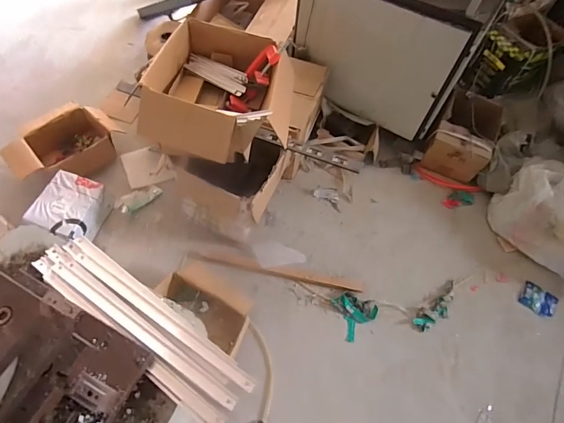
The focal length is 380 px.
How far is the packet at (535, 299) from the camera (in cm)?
149.6
